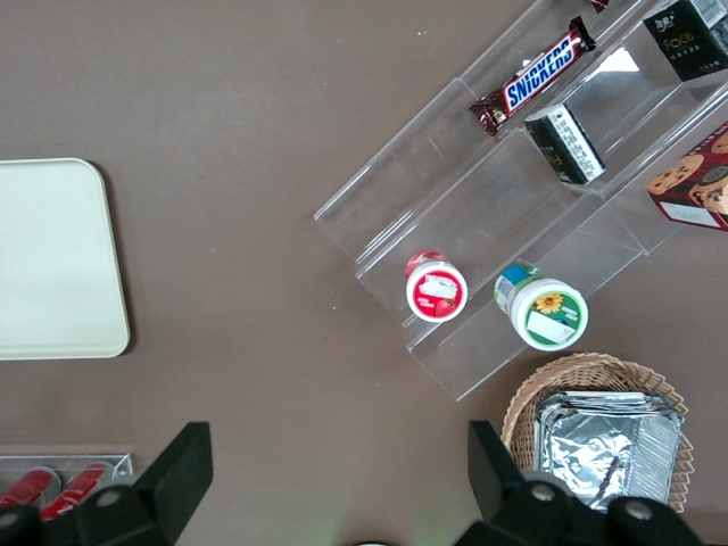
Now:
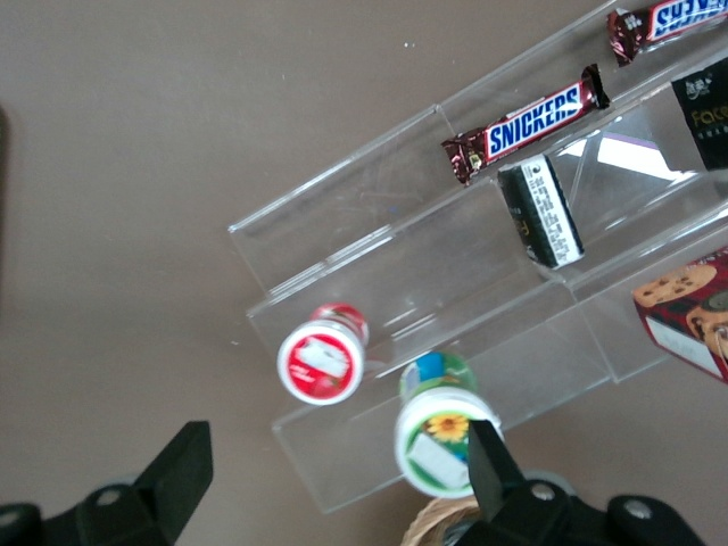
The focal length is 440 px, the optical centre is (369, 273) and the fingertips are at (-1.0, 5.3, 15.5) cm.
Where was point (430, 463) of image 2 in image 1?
[542, 329]
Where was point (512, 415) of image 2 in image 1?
[583, 292]
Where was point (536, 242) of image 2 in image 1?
[568, 168]
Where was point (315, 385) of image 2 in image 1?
[437, 308]
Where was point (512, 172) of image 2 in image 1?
[541, 121]
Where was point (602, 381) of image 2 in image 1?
[637, 256]
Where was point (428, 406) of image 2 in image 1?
[532, 293]
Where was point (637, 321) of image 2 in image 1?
[653, 206]
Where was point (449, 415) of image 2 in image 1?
[548, 295]
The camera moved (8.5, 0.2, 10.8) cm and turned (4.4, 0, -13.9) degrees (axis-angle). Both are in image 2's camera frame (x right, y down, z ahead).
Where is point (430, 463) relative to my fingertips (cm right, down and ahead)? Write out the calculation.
Same point in image 1: (542, 329)
Lens distortion: small
Corrected for the turn = (542, 329) rotated by (-4.4, 0, 13.9) degrees = (522, 404)
Disparity in x = 522 - 430 = 92 px
Pixels from centre = 522 - 369 = 153 px
Depth = (focal length * move right - pixels from centre * move ahead) / disparity = (440 * 8.5 - 153 * 10.8) / 92 = (3740 - 1652.4) / 92 = 2087.6 / 92 = 22.7 cm
Right of the camera = (x - centre x) * depth / focal length = (430 - 369) * 22.7 / 440 = 3.1 cm
Down from the camera = (y - centre y) * depth / focal length = (463 - 273) * 22.7 / 440 = 9.8 cm
From the fingertips = (right, down, depth) - fingertips = (3.1, 9.8, 22.7) - (-1.0, 5.3, 15.5) = (4.1, 4.5, 7.2) cm
Between the fingers? no
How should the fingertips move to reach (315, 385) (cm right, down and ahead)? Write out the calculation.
Same point in image 1: (437, 308)
Lens distortion: small
Corrected for the turn = (437, 308) rotated by (-4.4, 0, 13.9) degrees = (423, 357)
Disparity in x = 423 - 315 = 108 px
Pixels from centre = 423 - 369 = 54 px
Depth = (focal length * move right - pixels from centre * move ahead) / disparity = (440 * 8.5 - 54 * 10.8) / 108 = (3740 - 583.2) / 108 = 3156.8 / 108 = 29.2 cm
Right of the camera = (x - centre x) * depth / focal length = (315 - 369) * 29.2 / 440 = -3.6 cm
Down from the camera = (y - centre y) * depth / focal length = (385 - 273) * 29.2 / 440 = 7.4 cm
From the fingertips = (right, down, depth) - fingertips = (-3.6, 7.4, 29.2) - (-1.0, 5.3, 15.5) = (-2.6, 2.1, 13.7) cm
Between the fingers? no
